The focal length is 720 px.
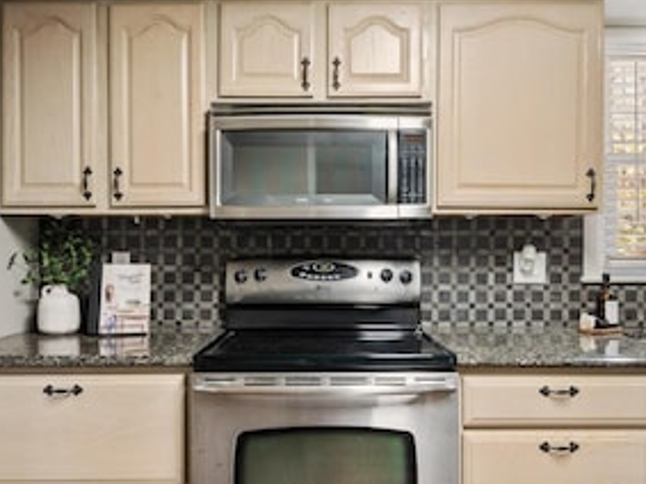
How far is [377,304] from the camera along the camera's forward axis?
2759mm

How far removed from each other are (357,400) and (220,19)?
1.41 m

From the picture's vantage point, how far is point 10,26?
2.55 m

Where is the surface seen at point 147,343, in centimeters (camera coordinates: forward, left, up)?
(251, 62, -35)

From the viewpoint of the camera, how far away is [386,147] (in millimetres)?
2459

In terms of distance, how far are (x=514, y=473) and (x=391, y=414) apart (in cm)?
44

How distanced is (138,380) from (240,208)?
26.1 inches

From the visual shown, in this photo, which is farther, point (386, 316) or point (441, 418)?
point (386, 316)

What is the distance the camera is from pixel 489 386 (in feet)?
7.29

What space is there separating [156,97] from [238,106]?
0.97 feet

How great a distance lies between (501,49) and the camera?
254 cm

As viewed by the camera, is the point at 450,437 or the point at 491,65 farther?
the point at 491,65

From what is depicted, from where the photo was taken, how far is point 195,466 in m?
2.14

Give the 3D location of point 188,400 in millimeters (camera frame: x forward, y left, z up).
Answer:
(2217, 417, -490)

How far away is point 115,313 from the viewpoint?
271 cm

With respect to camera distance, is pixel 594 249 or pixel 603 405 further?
pixel 594 249

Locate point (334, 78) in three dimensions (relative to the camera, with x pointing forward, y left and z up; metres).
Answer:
(2.54, -0.04, 0.58)

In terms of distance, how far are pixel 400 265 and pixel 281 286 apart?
1.52 feet

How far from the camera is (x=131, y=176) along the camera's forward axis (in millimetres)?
2567

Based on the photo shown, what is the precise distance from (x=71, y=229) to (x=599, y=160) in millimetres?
2016

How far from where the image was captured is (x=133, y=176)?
2567 mm
